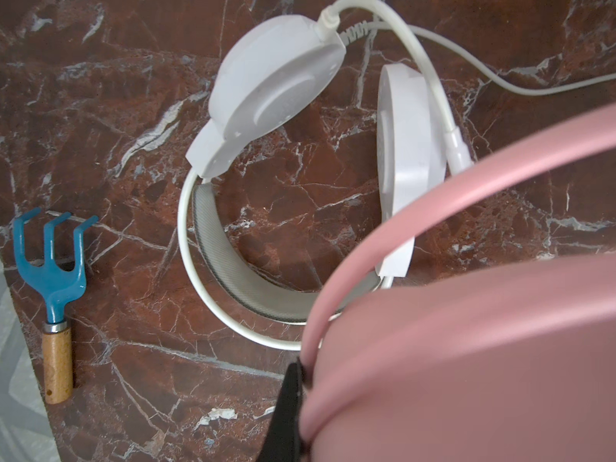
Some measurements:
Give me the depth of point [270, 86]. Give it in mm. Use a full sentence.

Relative to the camera, point [270, 86] sits at a depth of 149 millimetres.

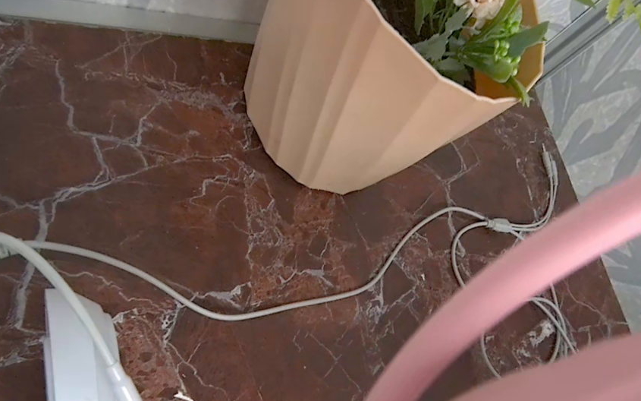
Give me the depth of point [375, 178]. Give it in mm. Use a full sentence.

Relative to the camera, point [375, 178] sits at a depth of 451 millimetres.

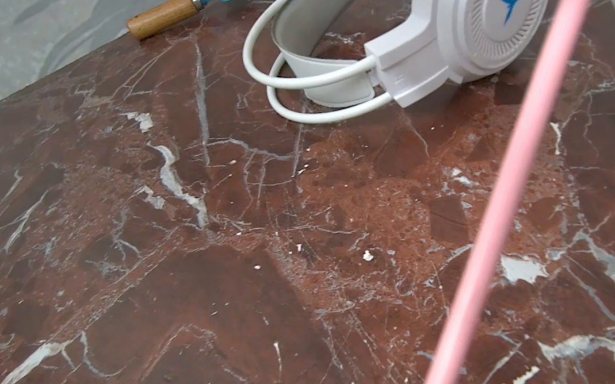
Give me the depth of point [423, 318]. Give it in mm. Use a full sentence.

Relative to the camera, point [423, 318] sits at a depth of 173 millimetres.

